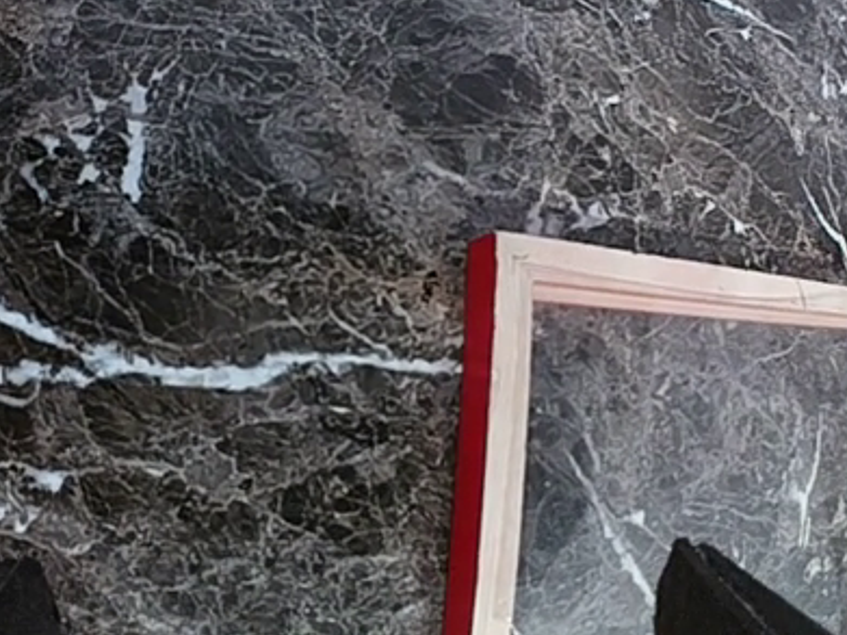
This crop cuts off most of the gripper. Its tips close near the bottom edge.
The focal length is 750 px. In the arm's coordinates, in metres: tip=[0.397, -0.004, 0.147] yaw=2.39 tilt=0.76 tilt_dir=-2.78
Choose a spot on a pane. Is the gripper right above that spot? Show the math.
Pane: at (737, 436)
Where the gripper would land: (187, 490)
Error right in the image ≈ 0.242 m
Error up in the image ≈ -0.001 m
Image right, in the arm's axes = (cos(yaw), sin(yaw)) = (cos(2.39), sin(2.39)) = (-0.731, 0.683)
Image up, in the arm's axes = (-sin(yaw), cos(yaw)) = (-0.683, -0.731)
Move = error right * image right + error up * image up = 0.242 * (-0.731, 0.683) + (-0.001) * (-0.683, -0.731) = (-0.176, 0.166) m
Goal = tip + move = (0.397, -0.004) + (-0.176, 0.166) = (0.221, 0.162) m
Distance to move = sqrt((-0.176)^2 + 0.166^2) = 0.242 m
Lined up (within 0.02 m)? 0.242 >= 0.02, so no
